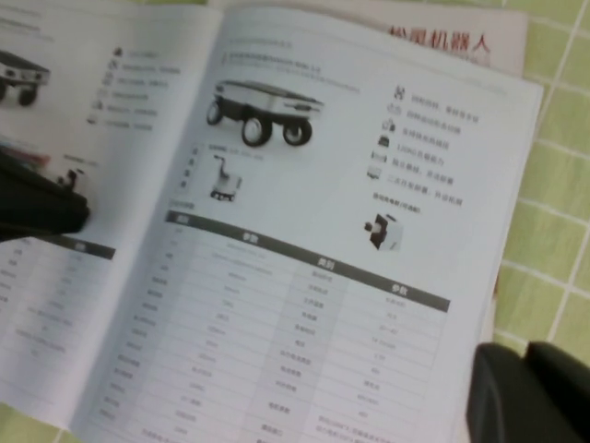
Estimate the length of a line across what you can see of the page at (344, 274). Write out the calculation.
Actual span ~ 20.0 cm
Edges: (157, 212), (481, 320)
Span in pixels = sqrt((481 - 157)**2 + (320 - 212)**2) = 342 px
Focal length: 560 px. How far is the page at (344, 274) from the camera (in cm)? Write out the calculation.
Distance = focal length * actual span / span in pixels = 560 * 20.0 / 342 = 32.7 cm
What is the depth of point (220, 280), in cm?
32.4
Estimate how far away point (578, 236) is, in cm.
32.4
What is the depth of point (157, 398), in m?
0.313
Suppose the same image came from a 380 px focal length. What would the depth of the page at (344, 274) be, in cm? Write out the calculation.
Distance = focal length * actual span / span in pixels = 380 * 20.0 / 342 = 22.2 cm
